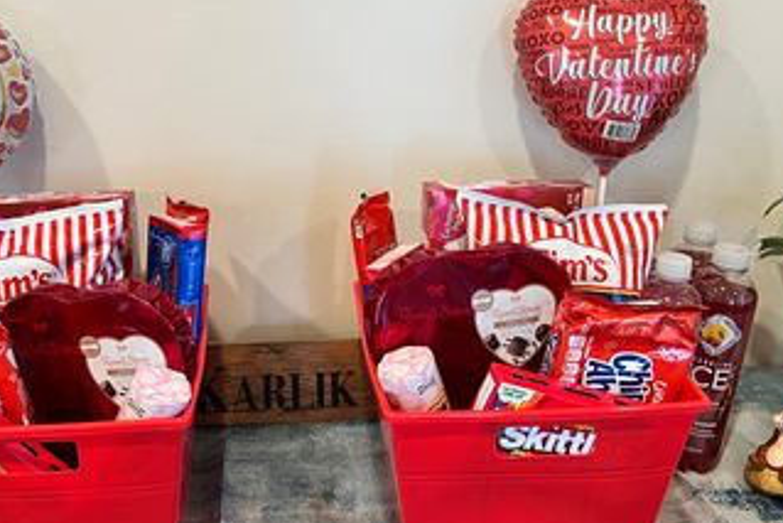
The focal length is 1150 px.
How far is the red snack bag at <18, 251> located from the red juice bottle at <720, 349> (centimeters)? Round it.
A straight line from the red snack bag at <18, 251> to the red juice bottle at <720, 349> would be 66 cm long.
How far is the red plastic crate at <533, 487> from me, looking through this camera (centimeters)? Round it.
The distance between the lens and the red plastic crate at <533, 487> is 95 cm.
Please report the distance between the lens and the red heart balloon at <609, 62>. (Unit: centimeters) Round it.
Seen from the camera, the red heart balloon at <609, 62> lies at a depth of 106 cm.
